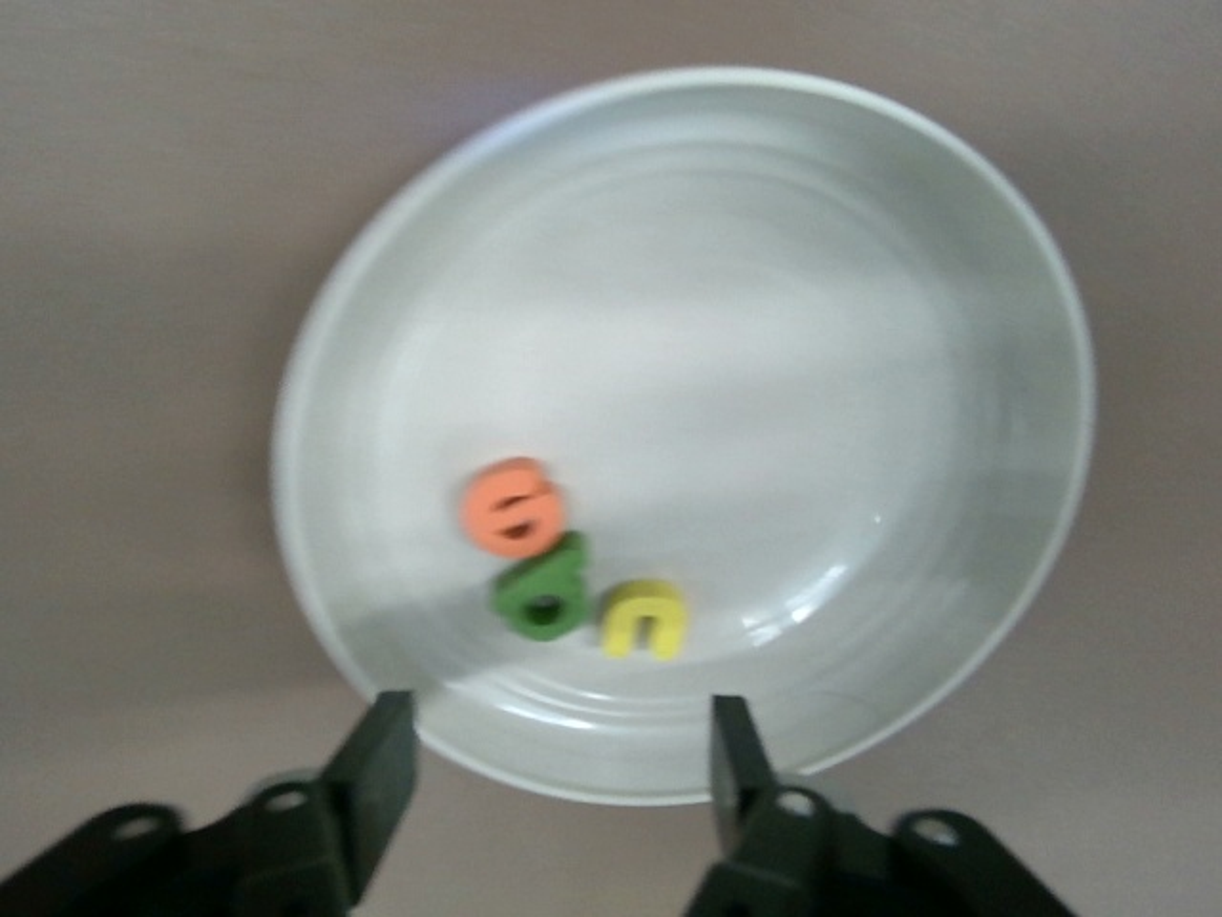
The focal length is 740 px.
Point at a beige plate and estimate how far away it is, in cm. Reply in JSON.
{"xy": [955, 289], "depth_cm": 18.1}
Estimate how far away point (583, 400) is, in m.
0.19
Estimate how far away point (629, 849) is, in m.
0.27
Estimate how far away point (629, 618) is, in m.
0.21
